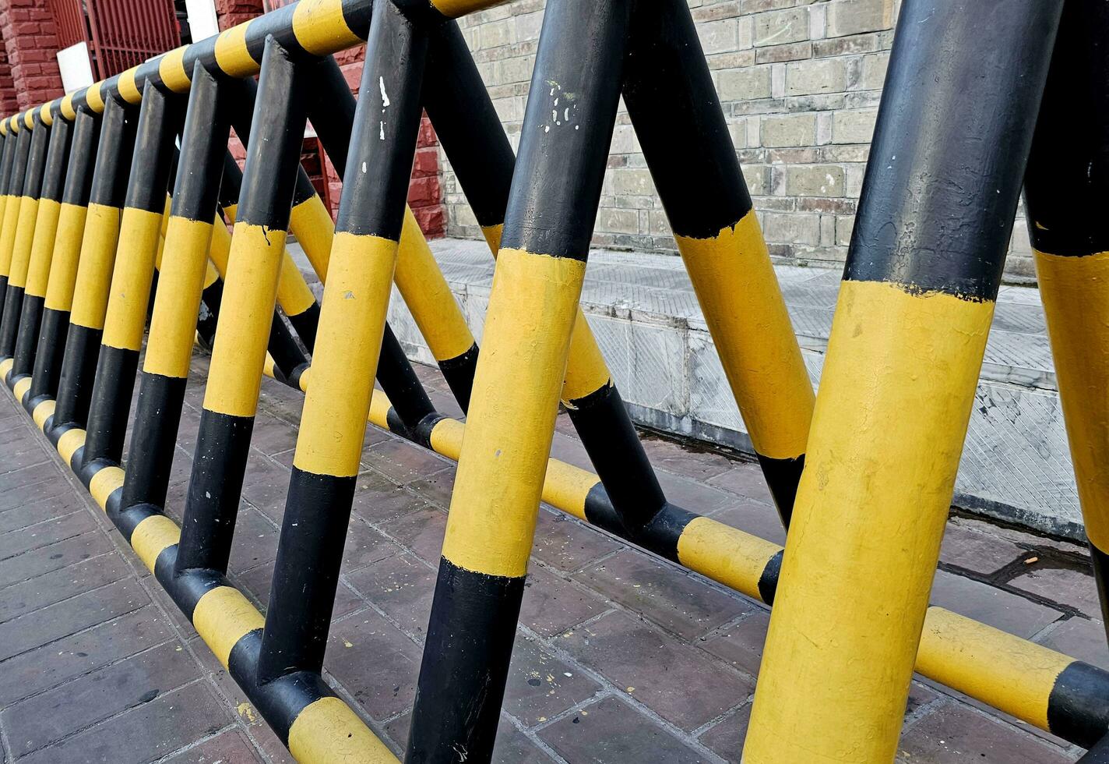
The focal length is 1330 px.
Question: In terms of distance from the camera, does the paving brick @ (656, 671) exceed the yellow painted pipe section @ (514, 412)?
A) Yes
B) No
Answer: A) Yes

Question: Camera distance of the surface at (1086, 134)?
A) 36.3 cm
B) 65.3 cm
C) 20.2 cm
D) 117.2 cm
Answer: D) 117.2 cm

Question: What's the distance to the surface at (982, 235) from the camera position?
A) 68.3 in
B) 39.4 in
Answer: B) 39.4 in

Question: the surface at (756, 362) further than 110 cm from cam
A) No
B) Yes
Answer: B) Yes

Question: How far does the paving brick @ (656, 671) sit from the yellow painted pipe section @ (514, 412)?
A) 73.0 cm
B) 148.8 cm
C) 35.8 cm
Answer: A) 73.0 cm

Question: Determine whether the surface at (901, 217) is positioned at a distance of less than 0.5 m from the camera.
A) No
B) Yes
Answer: A) No

